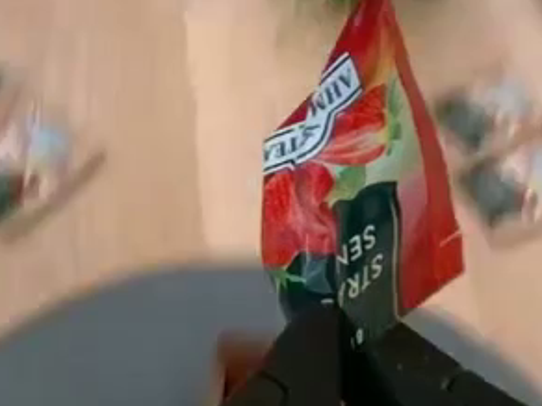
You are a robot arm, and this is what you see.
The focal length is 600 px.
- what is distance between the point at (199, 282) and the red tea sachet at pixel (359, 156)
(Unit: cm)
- 22.6 cm
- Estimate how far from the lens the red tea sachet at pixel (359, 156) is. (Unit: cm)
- 10.4 cm
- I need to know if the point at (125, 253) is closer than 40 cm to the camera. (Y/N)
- Y
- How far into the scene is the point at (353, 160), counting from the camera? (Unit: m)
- 0.105 m
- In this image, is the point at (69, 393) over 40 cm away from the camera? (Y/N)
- N
